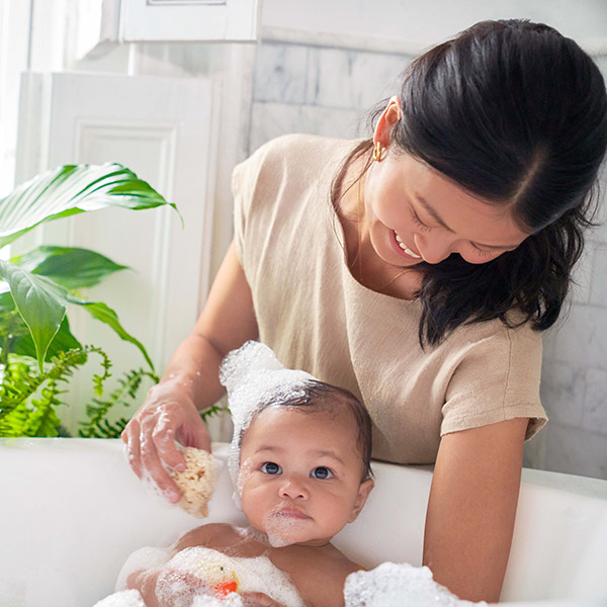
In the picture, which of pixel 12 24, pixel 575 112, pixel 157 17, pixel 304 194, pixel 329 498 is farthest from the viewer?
pixel 12 24

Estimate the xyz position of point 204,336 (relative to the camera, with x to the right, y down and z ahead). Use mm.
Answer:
(-178, 59, 1298)

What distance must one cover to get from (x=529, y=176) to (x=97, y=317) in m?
0.88

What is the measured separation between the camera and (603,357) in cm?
141

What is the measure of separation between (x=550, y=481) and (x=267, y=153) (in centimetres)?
70

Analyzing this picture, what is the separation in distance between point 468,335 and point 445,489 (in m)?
0.21

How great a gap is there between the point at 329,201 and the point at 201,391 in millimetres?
386

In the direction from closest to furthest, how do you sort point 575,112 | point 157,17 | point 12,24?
point 575,112
point 157,17
point 12,24

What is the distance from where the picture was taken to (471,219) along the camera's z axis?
0.78 meters

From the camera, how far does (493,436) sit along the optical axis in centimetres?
93

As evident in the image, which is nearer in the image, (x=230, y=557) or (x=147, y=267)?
(x=230, y=557)

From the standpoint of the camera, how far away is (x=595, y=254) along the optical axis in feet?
4.57

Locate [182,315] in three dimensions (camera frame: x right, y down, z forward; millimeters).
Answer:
(-268, 26, 1594)

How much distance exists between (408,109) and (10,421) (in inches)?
35.3

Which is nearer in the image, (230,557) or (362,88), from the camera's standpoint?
(230,557)

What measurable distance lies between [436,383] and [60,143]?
3.23ft

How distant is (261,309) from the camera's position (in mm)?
1251

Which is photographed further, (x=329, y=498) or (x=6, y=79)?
(x=6, y=79)

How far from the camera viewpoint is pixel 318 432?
39.7 inches

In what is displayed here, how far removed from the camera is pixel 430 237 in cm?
82

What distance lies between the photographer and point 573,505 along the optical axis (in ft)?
3.40

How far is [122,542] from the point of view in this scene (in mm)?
1097

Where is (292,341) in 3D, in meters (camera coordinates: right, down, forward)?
(-0.02, 0.06, 1.22)
